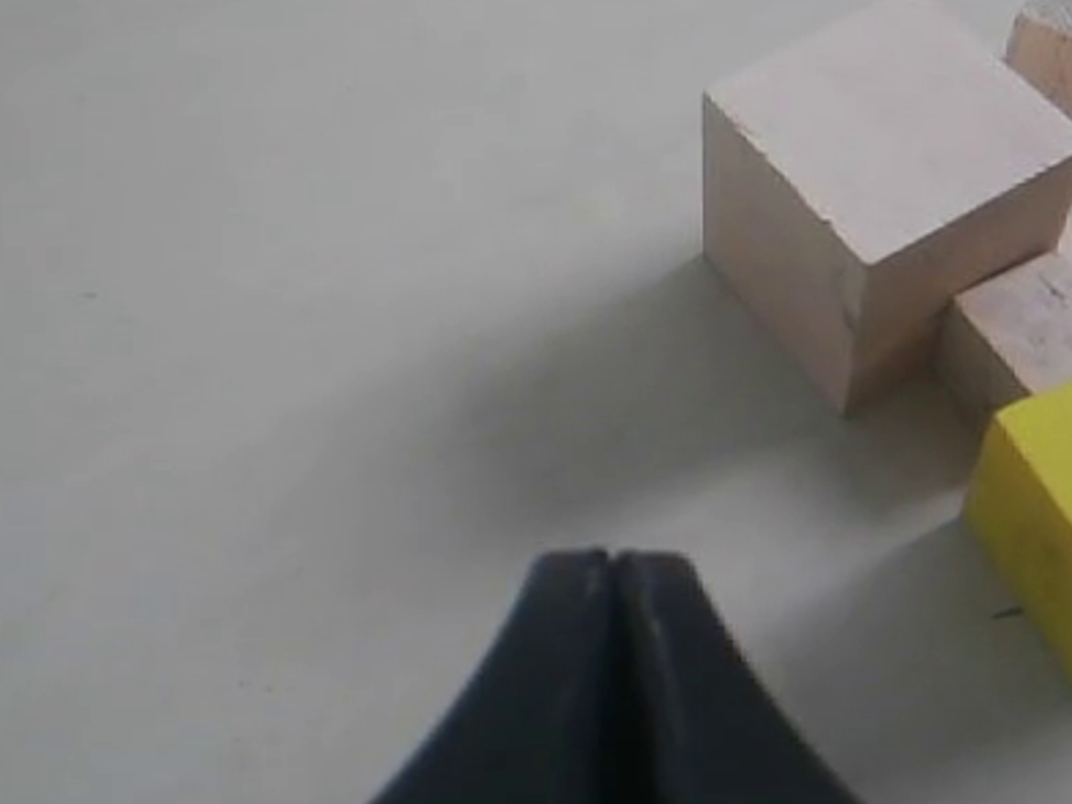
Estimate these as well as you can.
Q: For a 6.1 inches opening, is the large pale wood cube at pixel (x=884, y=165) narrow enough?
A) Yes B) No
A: A
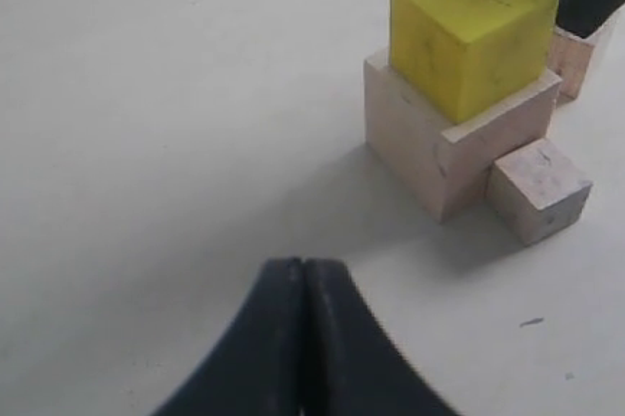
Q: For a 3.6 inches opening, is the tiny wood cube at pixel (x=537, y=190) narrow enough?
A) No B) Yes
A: B
